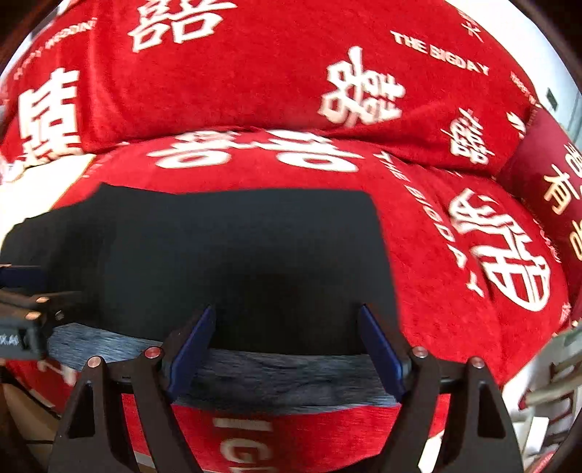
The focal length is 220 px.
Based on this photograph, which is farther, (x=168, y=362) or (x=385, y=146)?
(x=385, y=146)

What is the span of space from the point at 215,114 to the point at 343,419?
1.649 feet

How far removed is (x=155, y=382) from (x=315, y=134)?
473mm

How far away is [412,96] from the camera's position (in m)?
0.35

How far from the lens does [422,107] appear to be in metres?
0.35

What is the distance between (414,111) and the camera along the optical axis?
14.24 inches

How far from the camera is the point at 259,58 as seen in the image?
0.30m

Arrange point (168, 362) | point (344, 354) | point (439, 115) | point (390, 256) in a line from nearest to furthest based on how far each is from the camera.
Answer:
1. point (168, 362)
2. point (344, 354)
3. point (390, 256)
4. point (439, 115)

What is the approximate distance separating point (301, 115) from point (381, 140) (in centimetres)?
18.2

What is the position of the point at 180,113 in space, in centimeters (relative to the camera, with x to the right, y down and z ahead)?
(-21.6, -27.6, 36.2)

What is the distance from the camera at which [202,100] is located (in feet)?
1.14

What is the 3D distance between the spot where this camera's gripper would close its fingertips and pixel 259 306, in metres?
0.02

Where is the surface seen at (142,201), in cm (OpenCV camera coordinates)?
(-14.2, -4.7, 18.7)

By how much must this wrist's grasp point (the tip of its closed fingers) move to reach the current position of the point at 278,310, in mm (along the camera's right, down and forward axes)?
(-5, 1, 3)

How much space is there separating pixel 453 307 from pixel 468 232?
20.0 cm

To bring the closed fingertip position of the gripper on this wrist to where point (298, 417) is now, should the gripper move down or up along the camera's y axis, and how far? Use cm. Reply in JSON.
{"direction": "down", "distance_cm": 8.4}

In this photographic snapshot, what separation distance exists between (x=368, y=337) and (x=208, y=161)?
0.31m

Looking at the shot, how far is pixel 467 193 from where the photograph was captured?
35.4 cm

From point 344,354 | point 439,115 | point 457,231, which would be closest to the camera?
point 344,354

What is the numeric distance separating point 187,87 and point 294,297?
1.431 ft

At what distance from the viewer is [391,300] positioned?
13.8 cm

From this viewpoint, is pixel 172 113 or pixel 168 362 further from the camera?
pixel 172 113

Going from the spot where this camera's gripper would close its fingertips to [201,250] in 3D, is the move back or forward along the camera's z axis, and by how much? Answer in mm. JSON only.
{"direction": "forward", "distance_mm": 25}

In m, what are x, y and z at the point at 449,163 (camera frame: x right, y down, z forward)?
(0.399, -0.205, 0.408)

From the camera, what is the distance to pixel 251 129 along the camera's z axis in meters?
0.42

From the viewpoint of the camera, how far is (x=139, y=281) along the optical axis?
141mm

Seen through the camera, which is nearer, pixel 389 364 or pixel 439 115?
pixel 389 364
